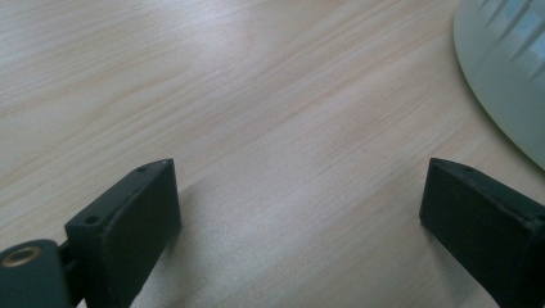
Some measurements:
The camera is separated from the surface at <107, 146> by 4.6 inches.
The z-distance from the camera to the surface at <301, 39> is 5.8 inches.
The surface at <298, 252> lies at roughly 3.9 inches from the camera.
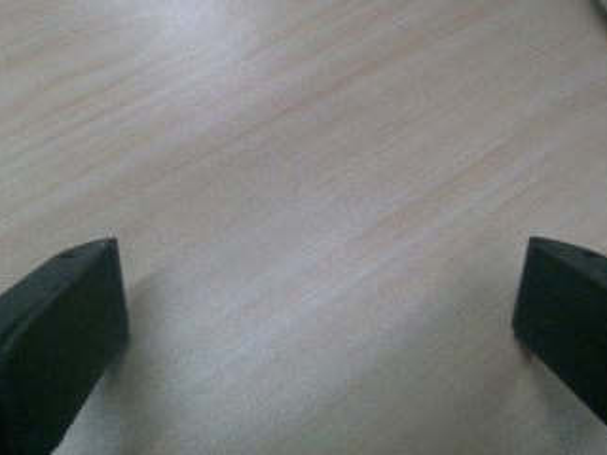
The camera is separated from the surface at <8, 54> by 5.5 inches.
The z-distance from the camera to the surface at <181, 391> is 3.7 inches.
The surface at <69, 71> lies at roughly 5.4 inches from the camera.
